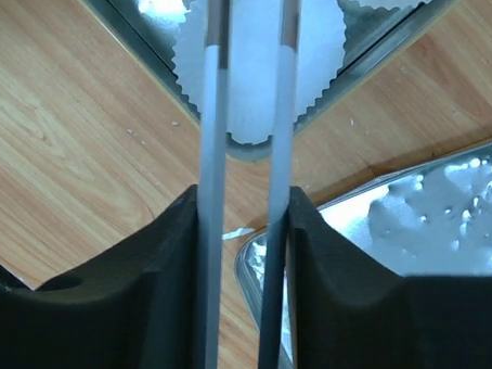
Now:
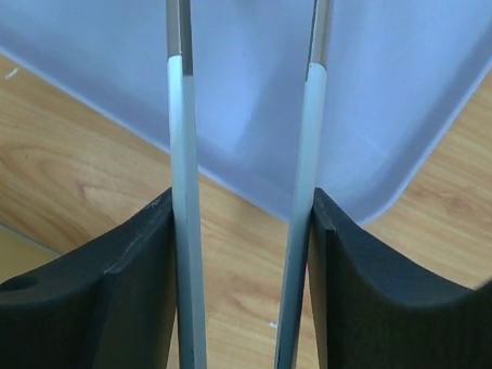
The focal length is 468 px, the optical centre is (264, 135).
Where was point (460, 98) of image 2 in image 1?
out of view
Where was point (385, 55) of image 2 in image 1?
out of view
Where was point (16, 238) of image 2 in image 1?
out of view
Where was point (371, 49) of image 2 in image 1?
out of view
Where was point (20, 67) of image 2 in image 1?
out of view
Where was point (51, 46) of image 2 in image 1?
out of view
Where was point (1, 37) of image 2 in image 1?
out of view
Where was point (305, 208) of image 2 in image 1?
on the gripper
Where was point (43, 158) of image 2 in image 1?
out of view
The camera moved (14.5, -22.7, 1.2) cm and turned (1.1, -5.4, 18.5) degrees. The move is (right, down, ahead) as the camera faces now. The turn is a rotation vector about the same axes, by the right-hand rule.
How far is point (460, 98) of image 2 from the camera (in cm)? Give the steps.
Same point in image 1: out of view, so can't triangulate
Depth by eye: about 18.9 cm
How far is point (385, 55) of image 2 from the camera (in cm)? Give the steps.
Same point in image 1: out of view, so can't triangulate
Depth by eye: about 19.2 cm
